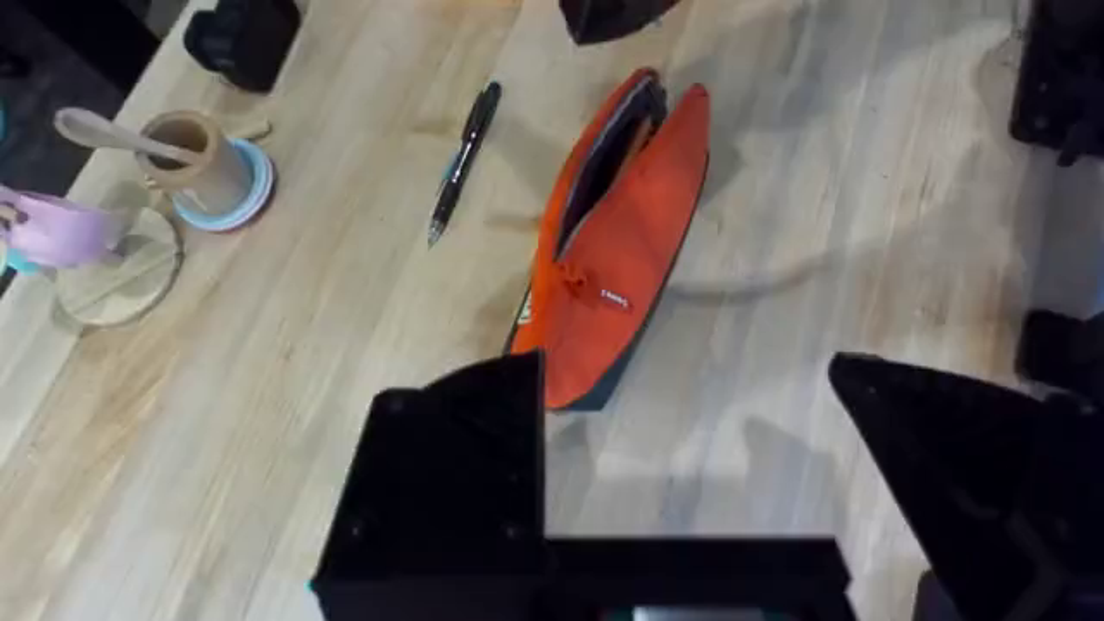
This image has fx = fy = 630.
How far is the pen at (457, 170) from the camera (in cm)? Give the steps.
True span ~ 14.2 cm
Edges: (427, 242), (495, 82)
Span in the image = sqrt((495 - 427)**2 + (242 - 82)**2) = 174 px
Distance = focal length * true span / span in the image = 630 * 14.2 / 174 = 51.4 cm
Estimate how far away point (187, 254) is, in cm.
49.8
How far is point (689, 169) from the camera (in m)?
0.39
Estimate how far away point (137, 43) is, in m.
1.33
